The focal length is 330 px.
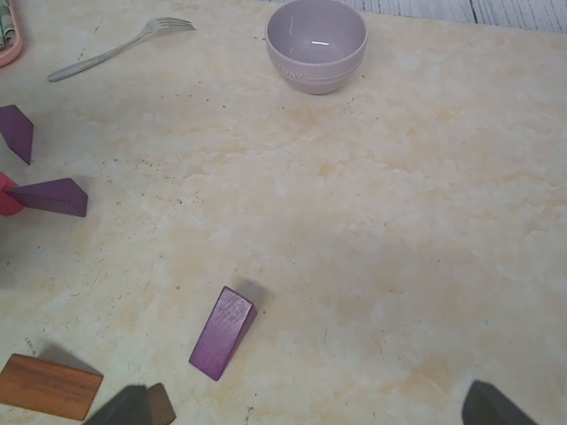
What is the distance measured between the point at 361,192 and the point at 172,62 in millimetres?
294

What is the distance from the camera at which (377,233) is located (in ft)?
1.02

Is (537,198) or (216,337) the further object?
(537,198)

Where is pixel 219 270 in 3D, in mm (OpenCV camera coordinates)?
(-56, 49, 308)

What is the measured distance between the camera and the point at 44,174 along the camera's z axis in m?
0.37

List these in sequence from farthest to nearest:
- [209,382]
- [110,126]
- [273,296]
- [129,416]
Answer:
[110,126], [273,296], [209,382], [129,416]

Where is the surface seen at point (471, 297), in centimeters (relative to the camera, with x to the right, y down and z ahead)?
(16.6, 7.0, 28.0)

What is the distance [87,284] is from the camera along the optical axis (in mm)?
311

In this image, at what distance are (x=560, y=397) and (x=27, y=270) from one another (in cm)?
46.0

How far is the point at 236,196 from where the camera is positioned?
0.34 m

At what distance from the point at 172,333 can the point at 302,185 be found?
0.564 feet

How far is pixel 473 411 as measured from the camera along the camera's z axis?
8.6 centimetres

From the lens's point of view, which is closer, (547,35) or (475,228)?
(475,228)

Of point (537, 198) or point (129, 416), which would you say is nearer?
point (129, 416)

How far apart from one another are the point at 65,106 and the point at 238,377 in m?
0.36

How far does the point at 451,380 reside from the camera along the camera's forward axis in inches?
9.99

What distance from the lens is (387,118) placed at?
373 mm

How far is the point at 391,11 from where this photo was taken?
1.541 ft

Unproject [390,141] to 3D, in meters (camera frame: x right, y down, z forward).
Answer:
(0.120, -0.073, 0.358)

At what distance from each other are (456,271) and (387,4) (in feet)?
1.24

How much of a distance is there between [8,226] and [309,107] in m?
0.33

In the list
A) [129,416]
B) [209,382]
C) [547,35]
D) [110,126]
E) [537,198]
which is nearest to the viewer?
[129,416]

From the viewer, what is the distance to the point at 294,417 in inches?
9.96
